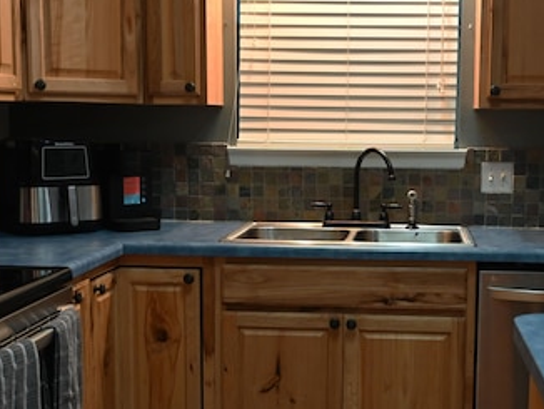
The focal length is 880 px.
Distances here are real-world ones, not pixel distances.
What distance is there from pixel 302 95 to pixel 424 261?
0.97 metres

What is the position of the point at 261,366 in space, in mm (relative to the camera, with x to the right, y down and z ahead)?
(-33, 517, 2808)

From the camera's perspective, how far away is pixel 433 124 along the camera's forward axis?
330 cm

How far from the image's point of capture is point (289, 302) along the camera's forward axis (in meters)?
2.78

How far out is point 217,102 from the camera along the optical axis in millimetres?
3176

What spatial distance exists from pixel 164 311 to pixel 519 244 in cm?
116

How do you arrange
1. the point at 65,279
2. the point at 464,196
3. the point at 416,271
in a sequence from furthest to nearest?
the point at 464,196 > the point at 416,271 > the point at 65,279

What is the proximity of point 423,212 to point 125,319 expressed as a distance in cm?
117

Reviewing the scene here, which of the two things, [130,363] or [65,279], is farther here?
[130,363]

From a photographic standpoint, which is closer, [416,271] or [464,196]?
[416,271]

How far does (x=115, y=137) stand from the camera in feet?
11.4

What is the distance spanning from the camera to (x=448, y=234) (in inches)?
124

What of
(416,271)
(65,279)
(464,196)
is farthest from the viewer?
(464,196)

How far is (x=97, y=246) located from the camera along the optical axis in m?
2.73

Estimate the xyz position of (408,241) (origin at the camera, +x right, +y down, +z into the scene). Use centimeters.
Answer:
(50, 13, 320)

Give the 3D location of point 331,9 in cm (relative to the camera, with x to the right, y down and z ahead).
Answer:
(22, -73, 332)

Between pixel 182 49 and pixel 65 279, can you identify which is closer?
pixel 65 279

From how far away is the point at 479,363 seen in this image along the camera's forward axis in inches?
106

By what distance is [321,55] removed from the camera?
11.0ft

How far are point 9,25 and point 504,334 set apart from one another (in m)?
1.78

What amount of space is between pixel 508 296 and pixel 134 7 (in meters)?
1.55

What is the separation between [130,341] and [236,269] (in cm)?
40

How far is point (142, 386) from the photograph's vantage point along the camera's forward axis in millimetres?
2850
